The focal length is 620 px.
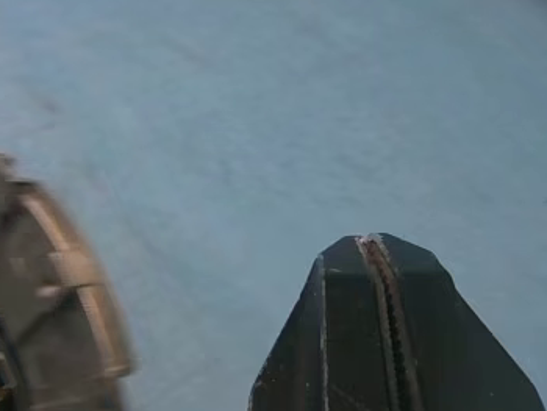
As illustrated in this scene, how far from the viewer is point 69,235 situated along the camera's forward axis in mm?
112

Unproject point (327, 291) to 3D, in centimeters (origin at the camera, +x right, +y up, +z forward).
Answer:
(0.7, -1.0, 7.5)

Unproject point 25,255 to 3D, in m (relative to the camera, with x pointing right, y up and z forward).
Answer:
(-0.045, -0.009, 0.113)

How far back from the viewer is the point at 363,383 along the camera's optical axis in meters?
0.065

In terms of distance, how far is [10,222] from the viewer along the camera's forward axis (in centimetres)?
11.5

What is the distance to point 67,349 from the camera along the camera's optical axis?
0.362 feet

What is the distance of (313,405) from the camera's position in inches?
2.52

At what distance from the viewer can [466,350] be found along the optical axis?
0.228 ft

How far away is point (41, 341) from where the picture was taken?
113mm

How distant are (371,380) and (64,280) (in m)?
0.063

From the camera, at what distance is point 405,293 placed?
74mm

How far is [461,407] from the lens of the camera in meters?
0.063

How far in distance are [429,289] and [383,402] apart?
1.7cm

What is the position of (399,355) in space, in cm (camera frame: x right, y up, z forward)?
(1.4, -1.6, 6.8)
